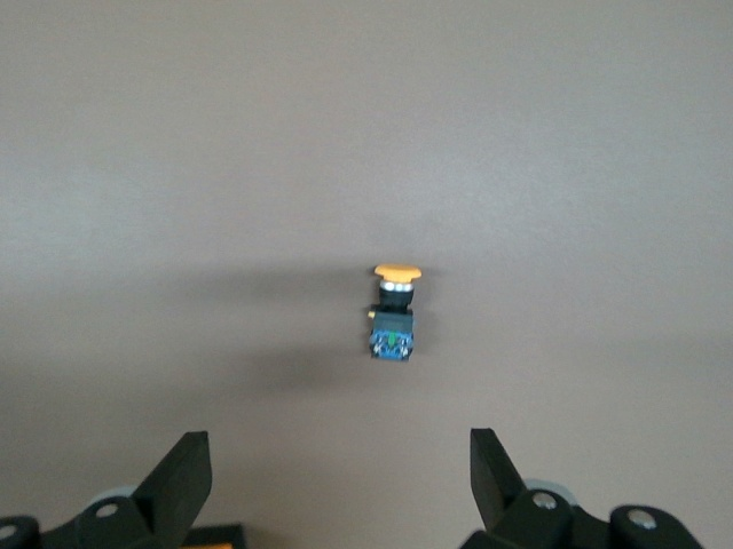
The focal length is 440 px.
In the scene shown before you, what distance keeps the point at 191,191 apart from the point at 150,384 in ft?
0.610

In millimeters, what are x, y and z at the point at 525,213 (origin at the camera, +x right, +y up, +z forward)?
(131, 53, 372)

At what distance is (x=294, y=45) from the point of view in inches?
14.67

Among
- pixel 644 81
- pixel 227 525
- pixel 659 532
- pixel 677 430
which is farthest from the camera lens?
pixel 227 525

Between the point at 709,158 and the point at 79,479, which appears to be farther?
the point at 79,479

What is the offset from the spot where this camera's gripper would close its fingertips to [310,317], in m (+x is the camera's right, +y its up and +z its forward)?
(-0.041, 0.023, 0.233)

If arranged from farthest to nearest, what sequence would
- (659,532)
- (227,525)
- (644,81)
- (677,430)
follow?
(227,525) > (677,430) > (644,81) > (659,532)

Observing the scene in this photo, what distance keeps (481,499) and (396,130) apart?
30.7 cm

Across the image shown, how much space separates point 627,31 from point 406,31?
17.6 centimetres

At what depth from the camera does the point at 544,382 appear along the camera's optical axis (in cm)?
38.6

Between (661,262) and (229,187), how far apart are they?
374 millimetres

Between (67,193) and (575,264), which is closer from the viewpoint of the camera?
(575,264)

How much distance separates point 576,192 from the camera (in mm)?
367

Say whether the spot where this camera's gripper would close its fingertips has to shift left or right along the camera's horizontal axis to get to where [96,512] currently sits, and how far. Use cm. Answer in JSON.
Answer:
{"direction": "left", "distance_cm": 5.2}

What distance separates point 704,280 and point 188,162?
453 mm

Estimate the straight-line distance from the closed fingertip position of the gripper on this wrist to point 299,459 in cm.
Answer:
27.7

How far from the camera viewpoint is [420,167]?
1.231 ft

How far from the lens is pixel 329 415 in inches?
15.94

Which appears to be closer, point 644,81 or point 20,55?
point 644,81

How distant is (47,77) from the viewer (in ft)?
1.290

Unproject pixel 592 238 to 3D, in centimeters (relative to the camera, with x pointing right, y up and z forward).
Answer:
(18.7, 3.2, 37.0)

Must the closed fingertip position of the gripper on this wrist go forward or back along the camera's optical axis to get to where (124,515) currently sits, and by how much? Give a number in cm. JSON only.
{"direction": "back", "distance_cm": 6.2}

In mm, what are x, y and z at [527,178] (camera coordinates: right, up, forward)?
(132, 81, 369)

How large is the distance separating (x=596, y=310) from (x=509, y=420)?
0.122 meters

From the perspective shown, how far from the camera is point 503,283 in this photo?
0.380m

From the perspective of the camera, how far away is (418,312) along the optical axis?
1.276 feet

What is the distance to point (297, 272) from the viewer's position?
39.3 centimetres
